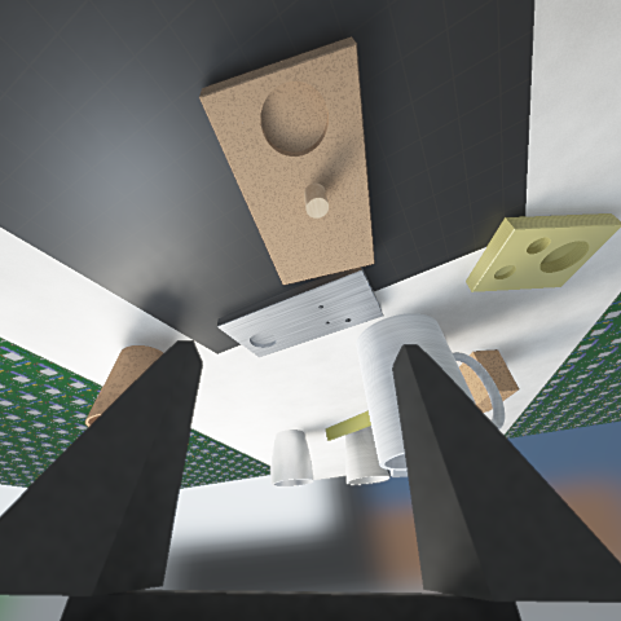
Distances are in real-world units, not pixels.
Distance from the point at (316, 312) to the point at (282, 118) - 16 centimeters
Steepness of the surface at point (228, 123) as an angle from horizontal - 0°
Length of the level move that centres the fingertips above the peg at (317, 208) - 2 centimeters
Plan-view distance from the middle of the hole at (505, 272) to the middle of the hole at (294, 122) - 21 centimeters
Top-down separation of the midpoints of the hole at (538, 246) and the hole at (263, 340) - 24 centimeters
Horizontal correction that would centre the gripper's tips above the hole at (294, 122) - 4 centimeters
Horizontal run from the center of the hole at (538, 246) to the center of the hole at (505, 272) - 3 centimeters
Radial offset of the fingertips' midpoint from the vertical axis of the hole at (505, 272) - 19 centimeters
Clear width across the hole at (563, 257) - 3 centimeters
